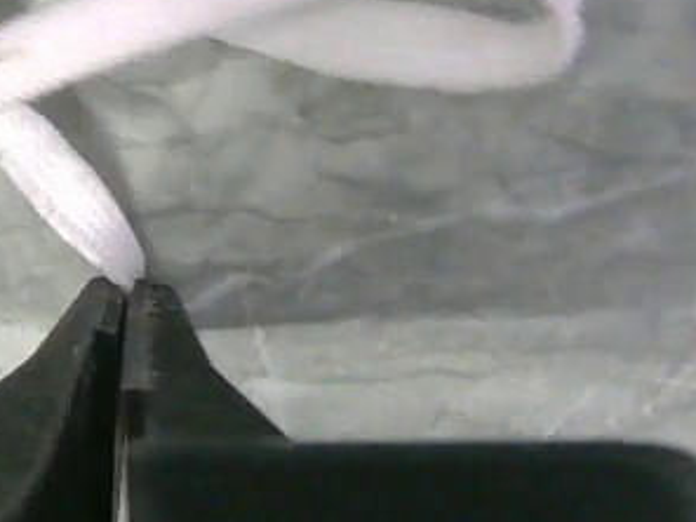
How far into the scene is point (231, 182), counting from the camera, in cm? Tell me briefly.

13.9 cm from the camera.

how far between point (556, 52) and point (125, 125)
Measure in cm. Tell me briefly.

Approximately 5.6 cm.

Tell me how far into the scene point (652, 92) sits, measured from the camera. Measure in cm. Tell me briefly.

Its depth is about 13.6 cm.

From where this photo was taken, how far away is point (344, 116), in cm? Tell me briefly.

It's about 13.4 cm away.

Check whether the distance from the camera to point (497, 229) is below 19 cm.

yes

